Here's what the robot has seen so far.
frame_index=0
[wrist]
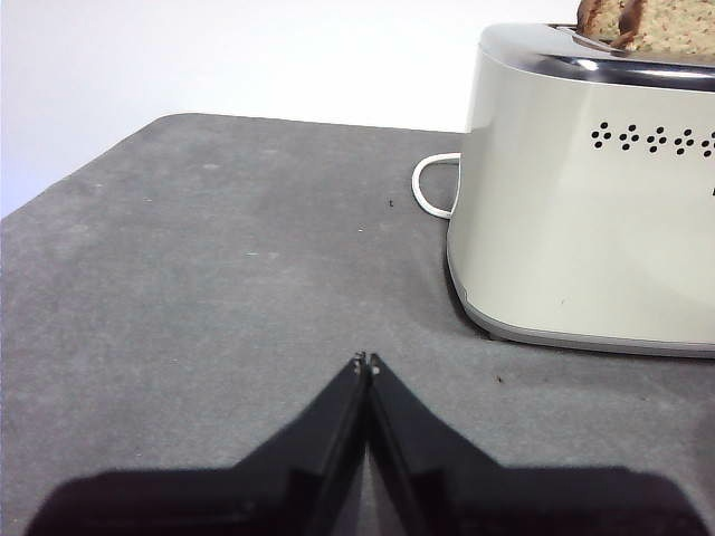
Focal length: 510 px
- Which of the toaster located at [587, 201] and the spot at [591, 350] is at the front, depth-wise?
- That's the toaster located at [587, 201].
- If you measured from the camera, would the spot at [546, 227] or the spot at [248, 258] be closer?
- Should be the spot at [546, 227].
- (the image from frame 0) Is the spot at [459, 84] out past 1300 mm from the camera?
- No.
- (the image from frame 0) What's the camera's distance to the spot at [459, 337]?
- Approximately 343 mm.
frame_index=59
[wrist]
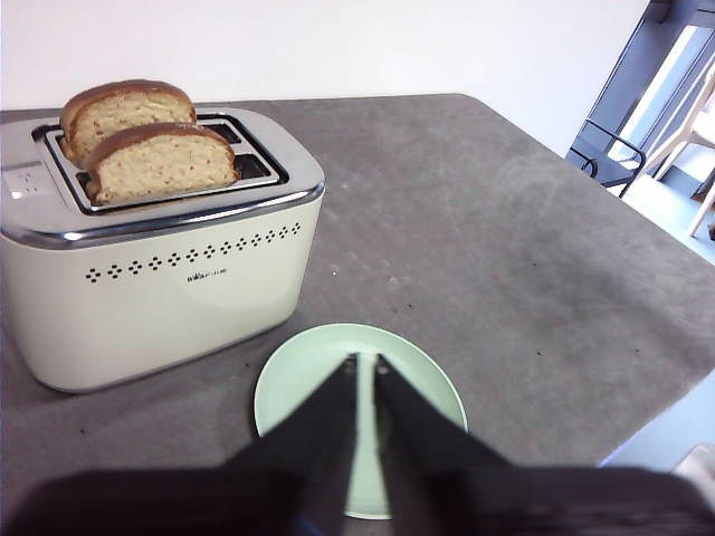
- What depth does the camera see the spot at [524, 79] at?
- Estimated at 1382 mm.
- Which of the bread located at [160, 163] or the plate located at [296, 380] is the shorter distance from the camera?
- Closer: the bread
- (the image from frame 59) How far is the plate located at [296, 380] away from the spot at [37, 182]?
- 273 mm or so.
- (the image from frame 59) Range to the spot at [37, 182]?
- 344 mm, roughly.
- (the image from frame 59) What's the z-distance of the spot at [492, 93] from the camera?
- Its depth is about 1338 mm.
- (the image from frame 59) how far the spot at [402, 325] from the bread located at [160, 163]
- Roughly 329 mm in a straight line.
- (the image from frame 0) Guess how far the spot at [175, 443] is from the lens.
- Roughly 259 mm from the viewpoint.
